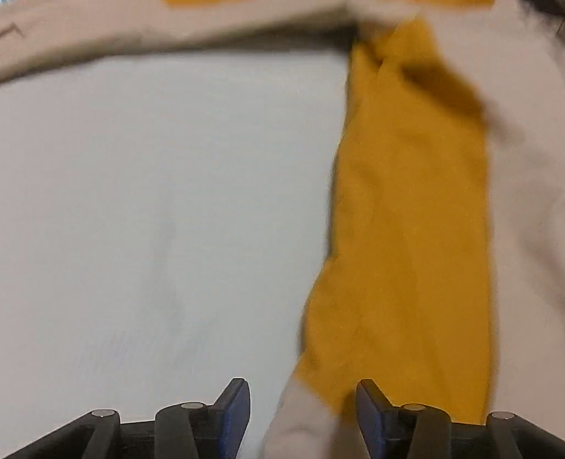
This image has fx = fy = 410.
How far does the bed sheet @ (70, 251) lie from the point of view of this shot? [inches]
About 8.1 inches.

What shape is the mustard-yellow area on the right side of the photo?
a long, upright strip

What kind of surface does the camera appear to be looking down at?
a pale sheet, probably on a bed

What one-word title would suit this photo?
Bedding

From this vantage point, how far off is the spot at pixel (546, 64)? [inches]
About 15.7 inches.

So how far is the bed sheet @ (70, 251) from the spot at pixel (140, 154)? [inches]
About 3.0 inches.

